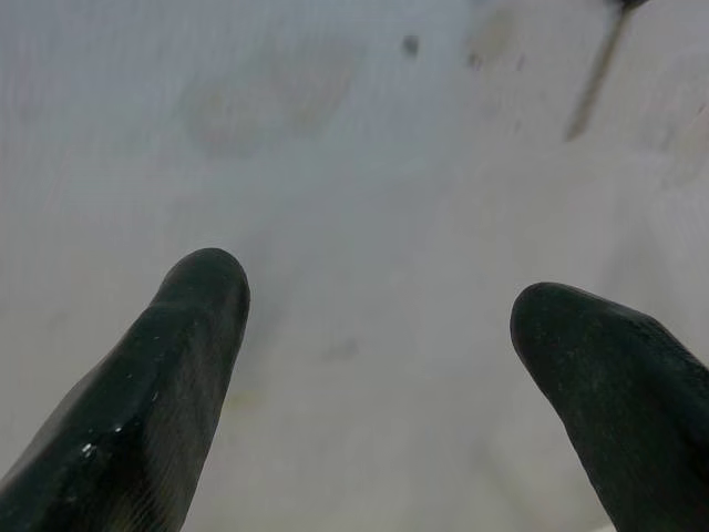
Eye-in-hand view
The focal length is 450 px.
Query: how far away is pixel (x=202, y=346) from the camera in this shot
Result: 2.8 inches
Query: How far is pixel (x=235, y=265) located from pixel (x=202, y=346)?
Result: 1.2 inches
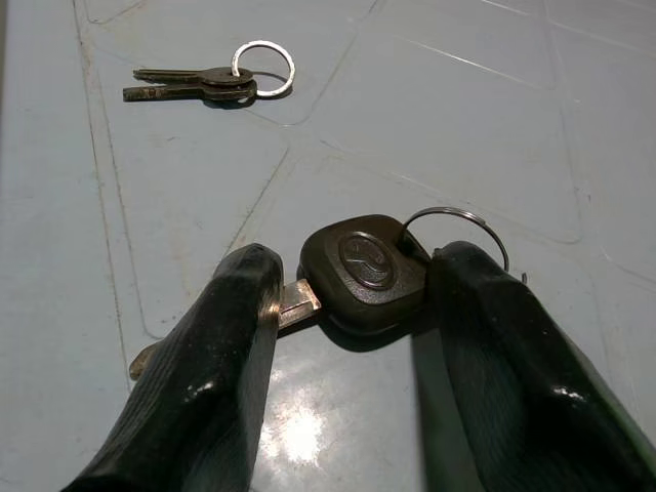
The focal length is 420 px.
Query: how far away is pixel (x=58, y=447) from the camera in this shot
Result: 3.1 inches
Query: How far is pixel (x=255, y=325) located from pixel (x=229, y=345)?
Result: 0.4 inches
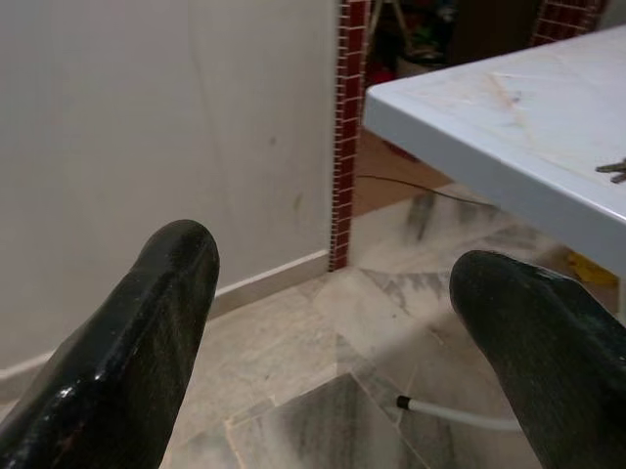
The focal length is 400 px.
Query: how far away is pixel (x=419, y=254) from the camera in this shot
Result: 50.2 inches
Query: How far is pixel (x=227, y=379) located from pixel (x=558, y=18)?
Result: 57.5 inches
